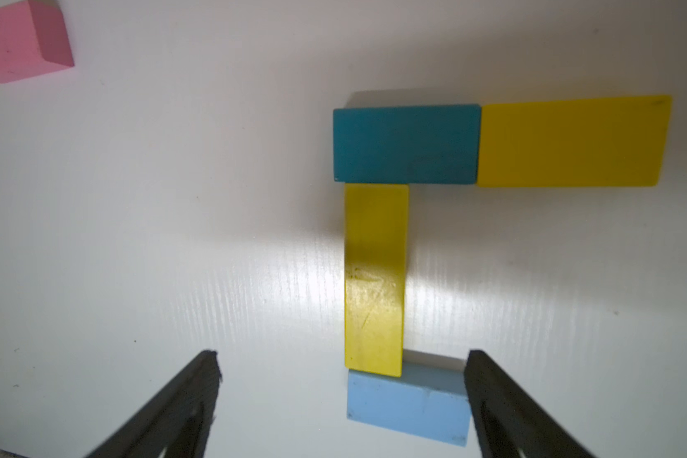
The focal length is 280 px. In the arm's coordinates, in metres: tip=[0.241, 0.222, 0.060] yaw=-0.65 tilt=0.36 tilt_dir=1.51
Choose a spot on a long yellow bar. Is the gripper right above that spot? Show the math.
Long yellow bar: at (374, 278)
Going straight down, the gripper lands at: (356, 309)
Gap right in the image ≈ 0.009 m
Gap up in the image ≈ 0.015 m
Image right, in the arm's axes = (cos(yaw), sin(yaw)) = (cos(-0.65), sin(-0.65)) = (0.796, -0.605)
Image up, in the arm's axes = (-sin(yaw), cos(yaw)) = (0.605, 0.796)
Move = gap right · image right + gap up · image up = 0.009 · (0.796, -0.605) + 0.015 · (0.605, 0.796) = (0.016, 0.006) m
Goal = tip + move = (0.241, 0.222) + (0.016, 0.006) = (0.257, 0.228) m
Distance to move = √(0.016² + 0.006²) = 0.017 m
Lined up (within 0.02 m)? 0.017 < 0.02, so yes
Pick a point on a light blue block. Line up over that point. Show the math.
Light blue block: at (408, 403)
Going straight down, the gripper lands at: (356, 309)
Gap right in the image ≈ 0.027 m
Gap up in the image ≈ -0.044 m
Image right, in the arm's axes = (cos(yaw), sin(yaw)) = (cos(-0.65), sin(-0.65)) = (0.796, -0.605)
Image up, in the arm's axes = (-sin(yaw), cos(yaw)) = (0.605, 0.796)
Move = gap right · image right + gap up · image up = 0.027 · (0.796, -0.605) + (-0.044) · (0.605, 0.796) = (-0.005, -0.051) m
Goal = tip + move = (0.241, 0.222) + (-0.005, -0.051) = (0.236, 0.171) m
Distance to move = √((-0.005)² + (-0.051)²) = 0.051 m
Lined up already (within 0.02 m)? 0.051 ≥ 0.02, so no
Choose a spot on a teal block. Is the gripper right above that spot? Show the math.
Teal block: at (406, 145)
Going straight down, the gripper lands at: (356, 309)
Gap right in the image ≈ 0.021 m
Gap up in the image ≈ 0.073 m
Image right, in the arm's axes = (cos(yaw), sin(yaw)) = (cos(-0.65), sin(-0.65)) = (0.796, -0.605)
Image up, in the arm's axes = (-sin(yaw), cos(yaw)) = (0.605, 0.796)
Move = gap right · image right + gap up · image up = 0.021 · (0.796, -0.605) + 0.073 · (0.605, 0.796) = (0.061, 0.045) m
Goal = tip + move = (0.241, 0.222) + (0.061, 0.045) = (0.302, 0.267) m
Distance to move = √(0.061² + 0.045²) = 0.076 m
Lined up (within 0.02 m)? 0.076 ≥ 0.02, so no
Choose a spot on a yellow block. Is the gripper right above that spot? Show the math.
Yellow block: at (573, 141)
Going straight down, the gripper lands at: (356, 309)
Gap right in the image ≈ 0.082 m
Gap up in the image ≈ 0.074 m
Image right, in the arm's axes = (cos(yaw), sin(yaw)) = (cos(-0.65), sin(-0.65)) = (0.796, -0.605)
Image up, in the arm's axes = (-sin(yaw), cos(yaw)) = (0.605, 0.796)
Move = gap right · image right + gap up · image up = 0.082 · (0.796, -0.605) + 0.074 · (0.605, 0.796) = (0.110, 0.009) m
Goal = tip + move = (0.241, 0.222) + (0.110, 0.009) = (0.351, 0.231) m
Distance to move = √(0.110² + 0.009²) = 0.110 m
Lined up (within 0.02 m)? 0.110 ≥ 0.02, so no
